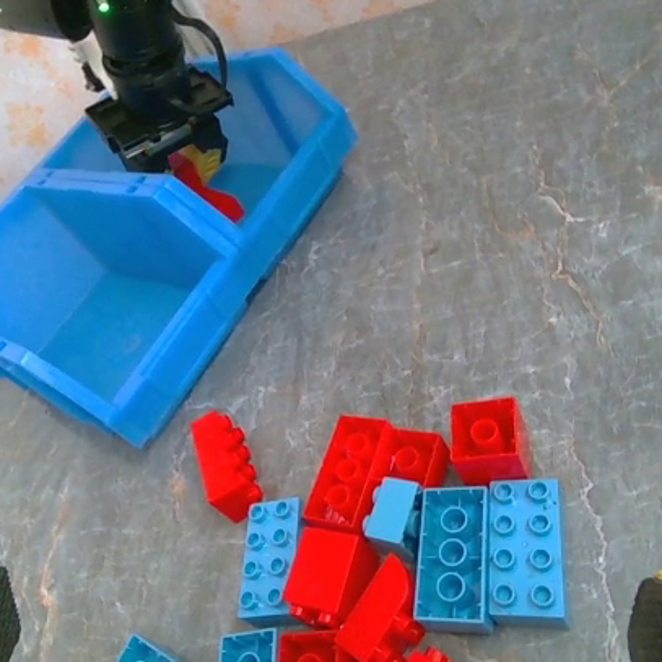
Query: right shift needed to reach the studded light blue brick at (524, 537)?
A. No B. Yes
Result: B
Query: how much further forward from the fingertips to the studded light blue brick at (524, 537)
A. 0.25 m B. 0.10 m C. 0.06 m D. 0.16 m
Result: D
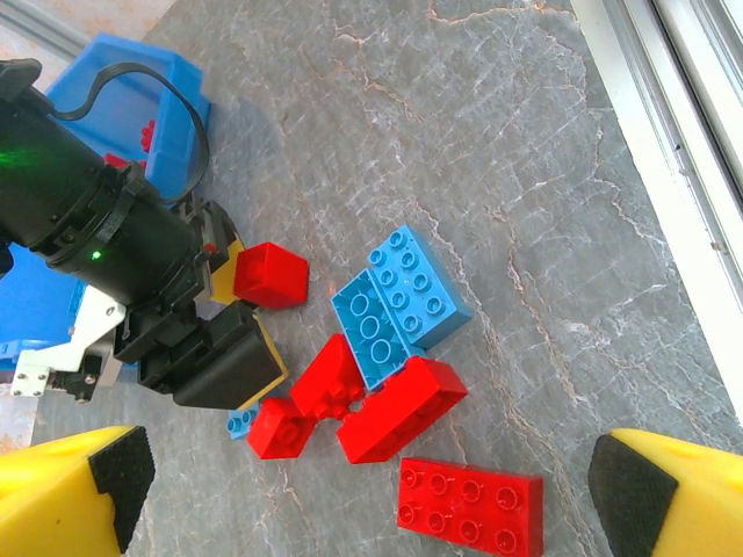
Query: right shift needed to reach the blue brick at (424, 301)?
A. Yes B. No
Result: A
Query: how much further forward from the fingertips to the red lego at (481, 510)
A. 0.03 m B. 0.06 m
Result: B
